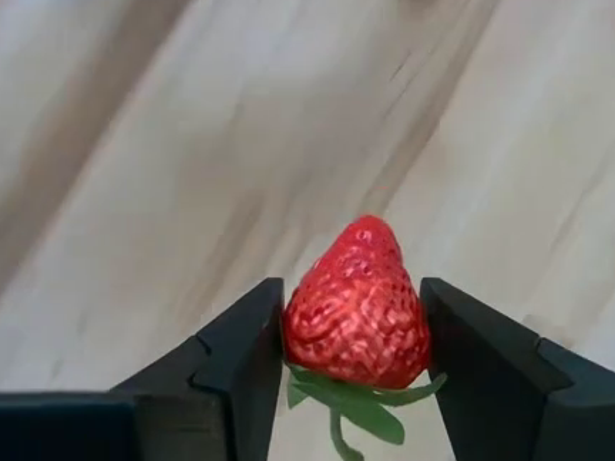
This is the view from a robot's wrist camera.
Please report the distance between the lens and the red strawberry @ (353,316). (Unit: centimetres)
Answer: approximately 8.7 cm
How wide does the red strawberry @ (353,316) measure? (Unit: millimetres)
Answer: approximately 26 mm
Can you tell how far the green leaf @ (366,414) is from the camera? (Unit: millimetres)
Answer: approximately 96 mm
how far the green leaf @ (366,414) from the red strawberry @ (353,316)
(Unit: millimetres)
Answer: approximately 24 mm
